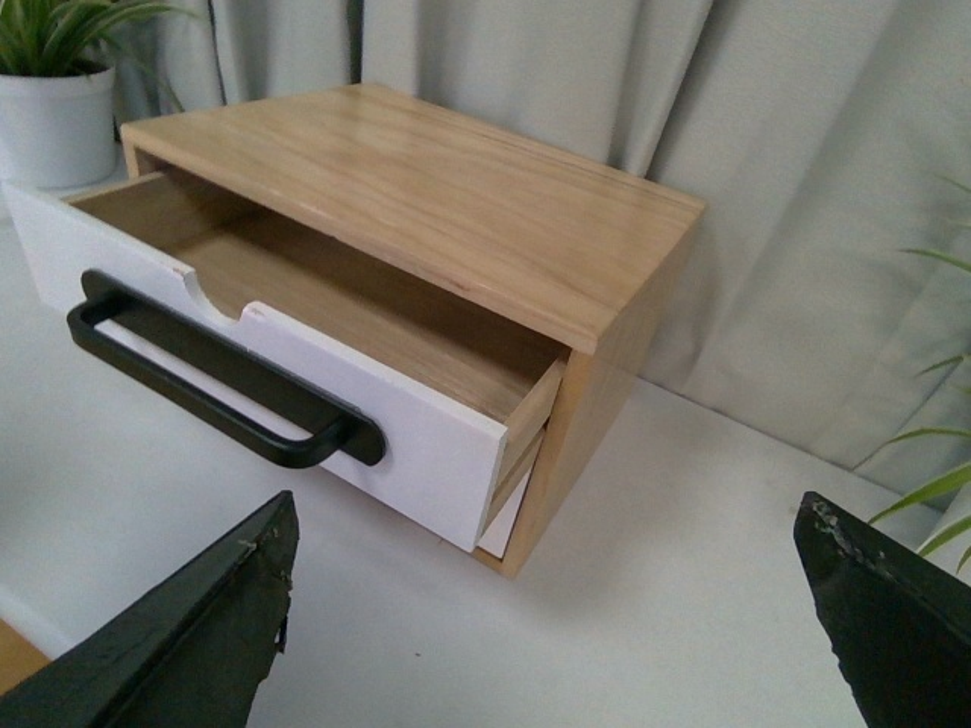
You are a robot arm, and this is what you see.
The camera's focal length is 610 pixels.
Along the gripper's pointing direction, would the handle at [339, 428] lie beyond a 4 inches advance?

yes

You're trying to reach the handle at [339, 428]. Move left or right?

left

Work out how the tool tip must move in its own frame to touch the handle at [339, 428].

3.0 inches to the left, 3.6 inches down, 5.9 inches forward

